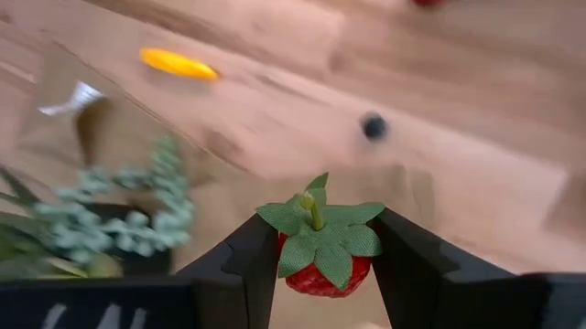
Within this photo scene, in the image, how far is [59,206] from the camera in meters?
0.183

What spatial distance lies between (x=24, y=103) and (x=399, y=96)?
0.348 metres

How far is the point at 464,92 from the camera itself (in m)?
0.165

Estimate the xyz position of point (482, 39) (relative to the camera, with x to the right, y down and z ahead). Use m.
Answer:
(0.101, -0.069, 0.160)

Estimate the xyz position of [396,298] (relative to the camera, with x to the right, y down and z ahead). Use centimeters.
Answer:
(2.6, 3.6, 7.9)

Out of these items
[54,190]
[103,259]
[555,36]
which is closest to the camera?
[555,36]

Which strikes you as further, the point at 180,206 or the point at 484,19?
the point at 180,206

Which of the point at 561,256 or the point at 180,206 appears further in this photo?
the point at 180,206

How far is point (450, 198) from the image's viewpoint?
0.173 metres

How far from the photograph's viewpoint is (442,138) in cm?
17.1

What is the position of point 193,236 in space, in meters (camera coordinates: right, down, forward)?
(-0.080, 0.054, 0.225)

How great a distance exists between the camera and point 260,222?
0.288 ft

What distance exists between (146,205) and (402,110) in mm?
188

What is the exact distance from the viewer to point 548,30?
0.152m

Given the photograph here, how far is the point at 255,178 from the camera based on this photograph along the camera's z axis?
0.208 m

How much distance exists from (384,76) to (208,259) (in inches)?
6.00

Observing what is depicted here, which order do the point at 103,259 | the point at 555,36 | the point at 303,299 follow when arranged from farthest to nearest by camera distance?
the point at 303,299 → the point at 103,259 → the point at 555,36

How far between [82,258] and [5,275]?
0.118 feet

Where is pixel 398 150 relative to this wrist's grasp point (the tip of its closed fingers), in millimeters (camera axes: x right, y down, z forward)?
(50, -28, 70)

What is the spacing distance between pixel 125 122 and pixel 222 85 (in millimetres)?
95

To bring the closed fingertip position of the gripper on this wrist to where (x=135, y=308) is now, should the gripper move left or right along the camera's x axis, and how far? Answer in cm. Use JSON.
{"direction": "left", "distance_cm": 3.0}

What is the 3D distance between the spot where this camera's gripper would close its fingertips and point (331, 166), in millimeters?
87

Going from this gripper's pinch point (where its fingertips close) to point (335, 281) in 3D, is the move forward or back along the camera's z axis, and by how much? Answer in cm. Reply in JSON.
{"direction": "back", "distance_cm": 2.9}

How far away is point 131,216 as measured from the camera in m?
0.185

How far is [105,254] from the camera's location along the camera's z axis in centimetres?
17.9

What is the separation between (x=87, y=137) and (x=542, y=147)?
0.330 metres

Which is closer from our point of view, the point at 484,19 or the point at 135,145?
the point at 484,19
